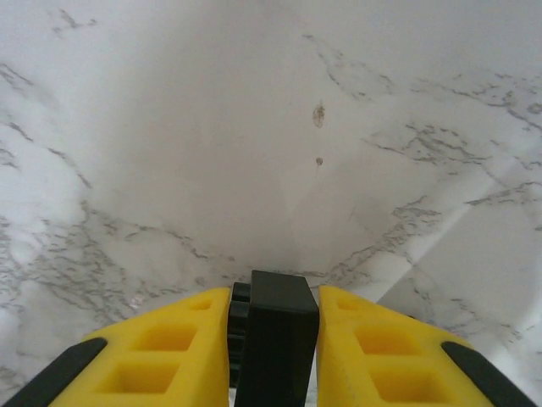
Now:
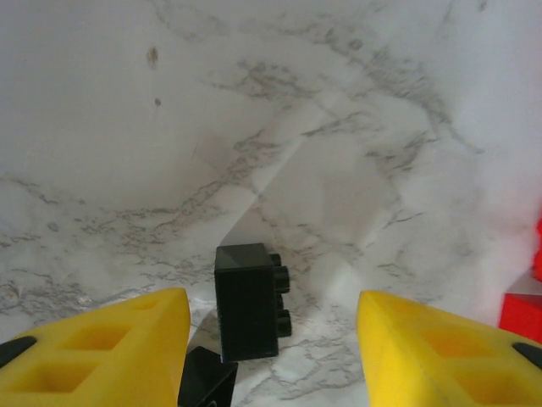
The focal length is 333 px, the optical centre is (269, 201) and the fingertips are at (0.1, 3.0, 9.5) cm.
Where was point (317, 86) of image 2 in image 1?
[488, 151]
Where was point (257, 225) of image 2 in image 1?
[408, 296]
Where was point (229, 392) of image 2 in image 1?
out of view
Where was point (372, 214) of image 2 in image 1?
[536, 293]
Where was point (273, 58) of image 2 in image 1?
[443, 120]
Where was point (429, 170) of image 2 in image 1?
out of view
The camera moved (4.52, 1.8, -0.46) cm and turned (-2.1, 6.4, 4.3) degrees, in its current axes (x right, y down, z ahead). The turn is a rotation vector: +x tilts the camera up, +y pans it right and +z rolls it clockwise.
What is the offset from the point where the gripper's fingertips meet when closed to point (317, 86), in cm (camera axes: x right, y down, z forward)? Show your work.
In image 1: (488, 151)
Lens distortion: small
Corrected for the turn = (488, 151) rotated by (2.1, -6.4, -4.3) degrees = (435, 128)
Disparity in x = 435 - 317 = 118 px
Pixels from centre = 435 - 269 = 166 px
Depth = (focal length · move right - pixels from centre · move ahead) / disparity = (333 · 4.52 - 166 · (-0.46)) / 118 = (1505.16 - (-76.36)) / 118 = 1581.52 / 118 = 13.4 cm
Right of the camera = (x - centre x) · depth / focal length = (317 - 269) · 13.4 / 333 = 1.9 cm
Down from the camera = (y - centre y) · depth / focal length = (86 - 201) · 13.4 / 333 = -4.6 cm
Offset = (right, down, depth) - fingertips = (1.9, -4.6, 13.4) - (0.1, 3.0, 9.5) = (1.8, -7.6, 3.9) cm
Between the fingers? no
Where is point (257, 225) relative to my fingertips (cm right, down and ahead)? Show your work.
In image 1: (408, 296)
Lens distortion: small
Corrected for the turn = (408, 296) rotated by (2.1, -6.4, -4.3) degrees = (371, 271)
Disparity in x = 371 - 257 = 114 px
Pixels from centre = 371 - 269 = 102 px
Depth = (focal length · move right - pixels from centre · move ahead) / disparity = (333 · 4.52 - 102 · (-0.46)) / 114 = (1505.16 - (-46.92)) / 114 = 1552.08 / 114 = 13.6 cm
Right of the camera = (x - centre x) · depth / focal length = (257 - 269) · 13.6 / 333 = -0.5 cm
Down from the camera = (y - centre y) · depth / focal length = (225 - 201) · 13.6 / 333 = 1.0 cm
Offset = (right, down, depth) - fingertips = (-0.5, 1.0, 13.6) - (0.1, 3.0, 9.5) = (-0.6, -2.0, 4.1) cm
Between the fingers? no
